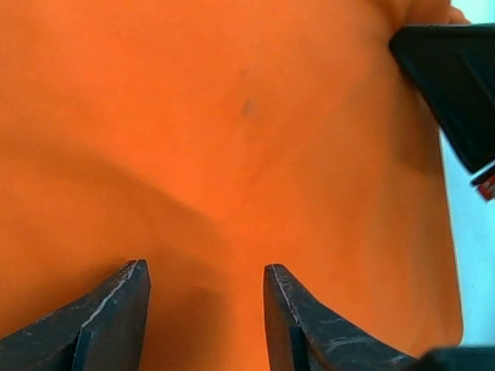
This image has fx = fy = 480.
The arm's lateral step to align the jaws with the orange garment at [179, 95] is 1.0cm to the left.
In the gripper's forward direction, the gap from the tips to the orange garment measures 6.3cm.
